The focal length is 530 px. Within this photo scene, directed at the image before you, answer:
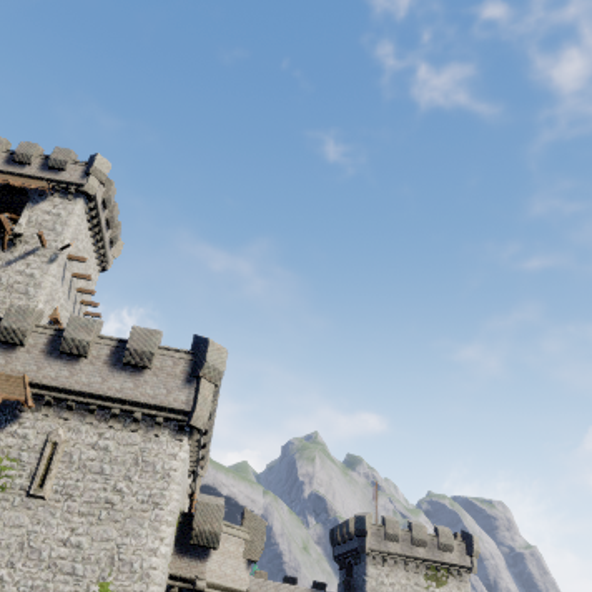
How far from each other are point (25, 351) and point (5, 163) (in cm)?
1841

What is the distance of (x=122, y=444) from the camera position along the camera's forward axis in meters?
22.9

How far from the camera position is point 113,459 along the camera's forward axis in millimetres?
22525

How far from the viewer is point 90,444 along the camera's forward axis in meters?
22.6

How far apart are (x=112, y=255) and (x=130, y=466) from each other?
25860mm

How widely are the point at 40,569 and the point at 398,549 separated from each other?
4079 cm

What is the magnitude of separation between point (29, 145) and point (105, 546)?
2773 cm

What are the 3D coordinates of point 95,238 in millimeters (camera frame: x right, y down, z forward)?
(-15741, -4491, 39439)

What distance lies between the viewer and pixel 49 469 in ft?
71.1

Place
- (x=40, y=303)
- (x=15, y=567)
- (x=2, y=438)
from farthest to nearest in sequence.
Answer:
(x=40, y=303), (x=2, y=438), (x=15, y=567)

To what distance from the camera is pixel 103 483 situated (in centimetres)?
2202

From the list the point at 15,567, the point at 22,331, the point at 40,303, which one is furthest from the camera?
the point at 40,303

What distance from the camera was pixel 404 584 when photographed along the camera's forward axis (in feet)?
174

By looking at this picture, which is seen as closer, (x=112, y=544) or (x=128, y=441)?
(x=112, y=544)

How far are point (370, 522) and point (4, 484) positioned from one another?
40442 millimetres

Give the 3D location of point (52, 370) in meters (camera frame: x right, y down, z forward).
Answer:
(-11.20, 3.34, 23.38)

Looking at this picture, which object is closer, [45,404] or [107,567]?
[107,567]

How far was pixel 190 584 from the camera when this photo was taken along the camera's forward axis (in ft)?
81.6

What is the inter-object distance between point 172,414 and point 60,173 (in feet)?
69.8

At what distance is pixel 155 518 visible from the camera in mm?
21838

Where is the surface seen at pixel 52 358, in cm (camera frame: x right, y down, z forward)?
(-1134, 285, 2363)

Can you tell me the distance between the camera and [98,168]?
35867mm
